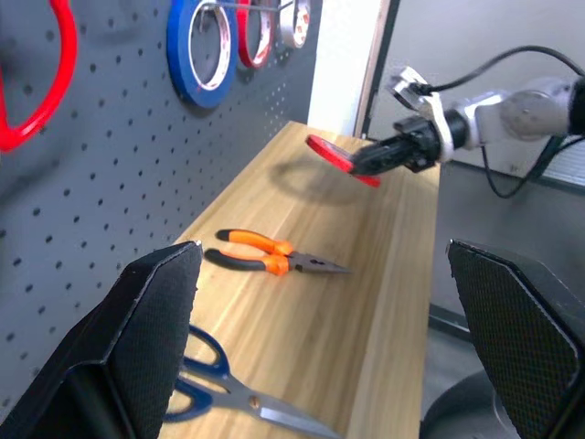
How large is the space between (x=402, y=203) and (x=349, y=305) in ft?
0.67

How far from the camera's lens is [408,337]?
32.7 centimetres

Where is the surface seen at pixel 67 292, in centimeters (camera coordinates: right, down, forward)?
(-17.5, 5.5, 27.7)

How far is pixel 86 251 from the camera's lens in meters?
0.28

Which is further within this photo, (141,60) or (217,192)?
(217,192)

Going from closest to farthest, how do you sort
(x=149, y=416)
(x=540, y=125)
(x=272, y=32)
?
1. (x=149, y=416)
2. (x=540, y=125)
3. (x=272, y=32)

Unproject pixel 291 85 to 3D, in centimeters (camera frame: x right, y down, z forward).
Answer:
(-0.2, -23.8, 63.1)

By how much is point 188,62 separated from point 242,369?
26.5cm

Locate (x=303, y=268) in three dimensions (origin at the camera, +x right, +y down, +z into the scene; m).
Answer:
(0.012, 0.050, 0.381)

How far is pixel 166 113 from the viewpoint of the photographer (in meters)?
0.32

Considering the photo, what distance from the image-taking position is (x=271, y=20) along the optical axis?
43.6 cm

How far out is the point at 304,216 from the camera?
1.504ft

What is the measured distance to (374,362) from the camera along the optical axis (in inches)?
12.06

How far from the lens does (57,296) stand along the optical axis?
0.881ft

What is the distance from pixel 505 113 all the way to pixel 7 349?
51.5 centimetres

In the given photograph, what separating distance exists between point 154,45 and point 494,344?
0.30 metres

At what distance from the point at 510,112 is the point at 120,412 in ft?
1.53

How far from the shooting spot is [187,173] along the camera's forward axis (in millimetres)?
391

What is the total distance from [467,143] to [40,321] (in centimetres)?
47.5

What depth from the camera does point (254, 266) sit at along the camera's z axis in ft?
1.24

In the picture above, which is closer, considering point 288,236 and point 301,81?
point 288,236

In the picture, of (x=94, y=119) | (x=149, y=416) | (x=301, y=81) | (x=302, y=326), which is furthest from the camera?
(x=301, y=81)

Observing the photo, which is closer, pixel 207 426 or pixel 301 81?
pixel 207 426
